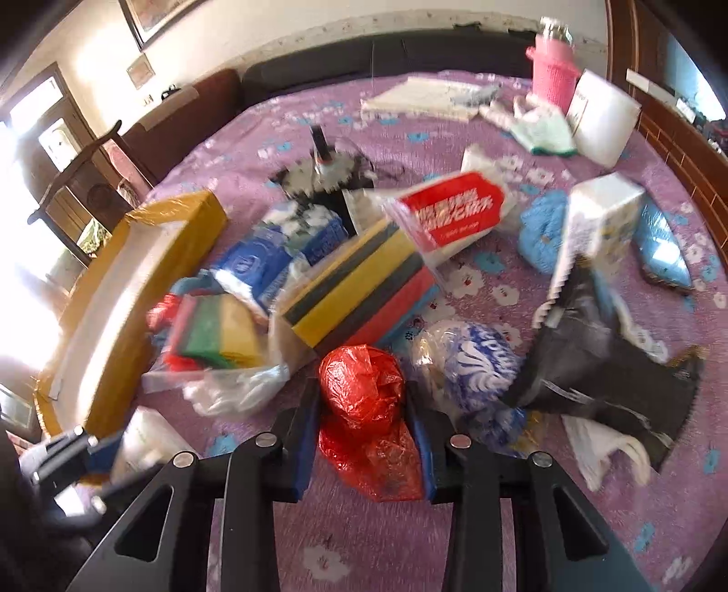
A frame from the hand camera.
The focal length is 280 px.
Of the purple flowered cloth located at [386, 543] and the point at [171, 318], is the latter farther from the camera? Return a boolean.
True
camera-to-point at [203, 224] minus camera-to-point at [125, 393], in cm? Reply in plain English.
Roughly 6.5 cm farther from the camera.
How much distance separates the camera from the crumpled red plastic bag located at [364, 401], in cm? Reply in plain English.
Maybe 9.1 cm.
depth from camera for the point at [187, 319]
Measure in cm. Reply in plain English.
I'd estimate 13.7 cm.
Note to self: check how much farther the point at [139, 383] is from the camera than the point at [566, 349]. Measure in cm. Reply in plain English.
That's about 9.8 cm.
Report the depth value at the point at [372, 383]. Measure in cm. Reply in plain English.
The depth is 9.5 cm.
Estimate how far the purple flowered cloth located at [386, 543] lies from the crumpled red plastic bag located at [364, 401] in the physical scene. Measure in cm. Reply in plain English.
I'd say 8.6 cm.
